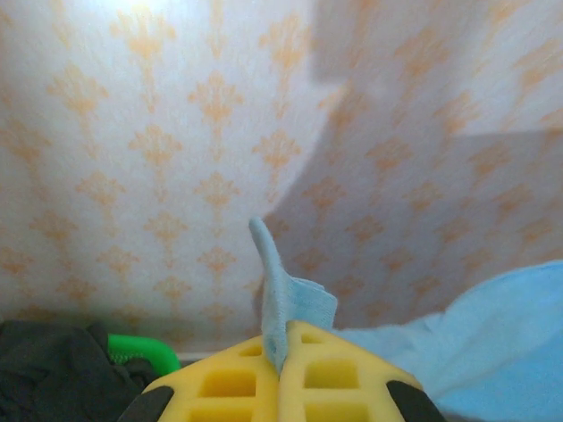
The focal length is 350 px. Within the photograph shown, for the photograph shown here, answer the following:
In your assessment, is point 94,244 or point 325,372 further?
point 94,244

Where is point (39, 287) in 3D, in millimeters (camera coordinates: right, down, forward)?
(-360, 115, 513)

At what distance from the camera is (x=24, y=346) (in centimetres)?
46.2

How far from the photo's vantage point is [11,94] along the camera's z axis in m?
0.35

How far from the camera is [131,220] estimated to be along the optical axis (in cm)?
46.2

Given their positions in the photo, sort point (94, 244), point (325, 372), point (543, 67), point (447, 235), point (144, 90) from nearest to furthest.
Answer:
point (325, 372) → point (144, 90) → point (543, 67) → point (94, 244) → point (447, 235)

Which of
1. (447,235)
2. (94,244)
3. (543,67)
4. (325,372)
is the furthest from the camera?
(447,235)

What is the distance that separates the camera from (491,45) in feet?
1.25

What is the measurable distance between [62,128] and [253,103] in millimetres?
210

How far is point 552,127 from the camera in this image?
1.473ft

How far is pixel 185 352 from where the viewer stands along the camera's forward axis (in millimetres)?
643

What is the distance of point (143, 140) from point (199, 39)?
5.07 inches

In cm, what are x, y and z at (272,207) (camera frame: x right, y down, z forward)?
(-1.3, -0.5, 47.6)

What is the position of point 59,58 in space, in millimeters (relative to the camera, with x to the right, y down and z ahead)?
(-216, -148, 335)

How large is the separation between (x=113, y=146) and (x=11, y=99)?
10.3 centimetres

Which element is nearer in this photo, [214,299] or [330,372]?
[330,372]

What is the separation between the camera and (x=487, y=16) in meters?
0.36

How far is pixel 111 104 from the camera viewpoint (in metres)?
0.37

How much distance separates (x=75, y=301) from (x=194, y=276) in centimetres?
19.2

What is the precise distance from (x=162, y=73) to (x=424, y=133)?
0.31 metres

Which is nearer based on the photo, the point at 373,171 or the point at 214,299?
the point at 373,171

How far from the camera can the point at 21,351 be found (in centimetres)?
45.5

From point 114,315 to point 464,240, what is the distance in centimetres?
57.7
